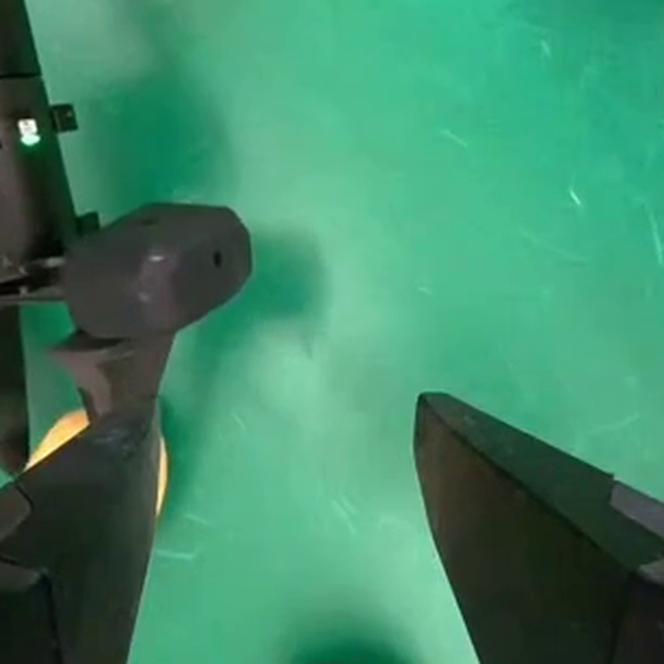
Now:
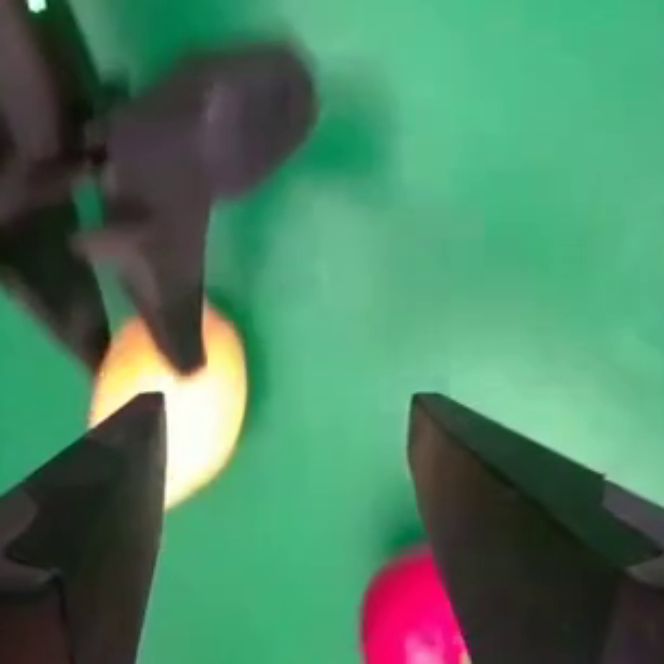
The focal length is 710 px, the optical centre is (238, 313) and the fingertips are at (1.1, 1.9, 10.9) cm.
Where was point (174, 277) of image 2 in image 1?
[129, 381]
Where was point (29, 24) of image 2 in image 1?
[21, 168]
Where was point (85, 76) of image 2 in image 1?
[62, 211]
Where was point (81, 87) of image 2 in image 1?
[55, 221]
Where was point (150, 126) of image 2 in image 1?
[110, 262]
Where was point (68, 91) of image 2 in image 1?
[43, 224]
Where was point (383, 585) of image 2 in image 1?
out of view
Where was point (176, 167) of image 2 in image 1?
[126, 296]
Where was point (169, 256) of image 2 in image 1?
[127, 366]
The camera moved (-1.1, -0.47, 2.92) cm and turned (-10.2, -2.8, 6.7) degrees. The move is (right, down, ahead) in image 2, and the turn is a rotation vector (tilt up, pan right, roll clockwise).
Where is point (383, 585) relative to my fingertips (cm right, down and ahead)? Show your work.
Match in image 1: out of view, so can't triangulate
Depth by eye ≈ 26.5 cm
Right of the camera = (x − centre x) × depth / focal length = (383 − 238) × 26.5 / 710 = 5.4 cm
Down from the camera = (y − centre y) × depth / focal length = (585 − 313) × 26.5 / 710 = 10.2 cm
From the fingertips = (right, down, depth) − fingertips = (5.4, 10.2, 26.5) − (1.1, 1.9, 10.9) = (4.3, 8.3, 15.6) cm
Between the fingers? no
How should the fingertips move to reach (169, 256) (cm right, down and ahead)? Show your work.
Match in image 1: (127, 366)
Lens distortion: small
With the camera's turn undone = (127, 366) rotated by (10.2, 2.8, -6.7) degrees = (162, 250)
Disparity in x = 162 − 169 = -7 px, too small to triangulate
Depth by eye ≈ 22.4 cm
Right of the camera = (x − centre x) × depth / focal length = (169 − 238) × 22.4 / 710 = -2.2 cm
Down from the camera = (y − centre y) × depth / focal length = (256 − 313) × 22.4 / 710 = -1.8 cm
From the fingertips = (right, down, depth) − fingertips = (-2.2, -1.8, 22.4) − (1.1, 1.9, 10.9) = (-3.3, -3.7, 11.5) cm
Between the fingers? no
